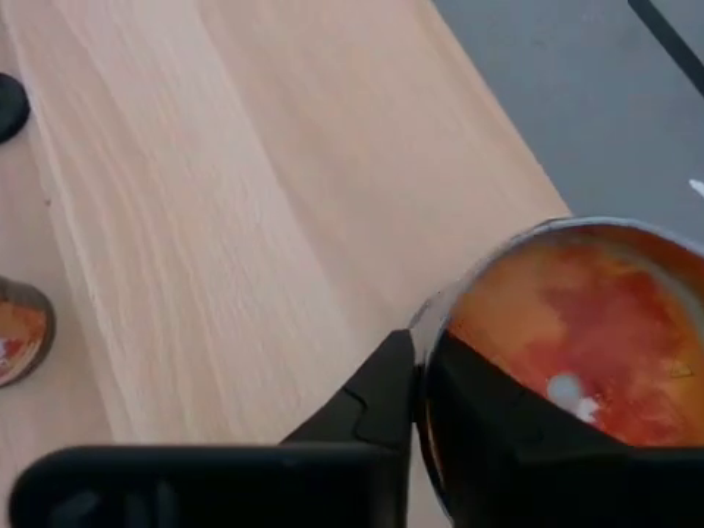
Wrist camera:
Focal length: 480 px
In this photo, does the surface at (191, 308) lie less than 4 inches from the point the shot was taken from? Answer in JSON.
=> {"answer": false}
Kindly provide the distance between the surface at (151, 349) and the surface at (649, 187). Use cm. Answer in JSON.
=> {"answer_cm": 143.7}
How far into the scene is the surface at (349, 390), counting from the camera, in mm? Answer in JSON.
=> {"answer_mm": 74}
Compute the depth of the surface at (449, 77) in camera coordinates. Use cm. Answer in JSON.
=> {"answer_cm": 21.6}
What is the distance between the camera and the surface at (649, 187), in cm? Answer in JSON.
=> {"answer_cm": 127.8}
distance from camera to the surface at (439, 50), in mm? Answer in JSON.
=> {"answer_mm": 221}
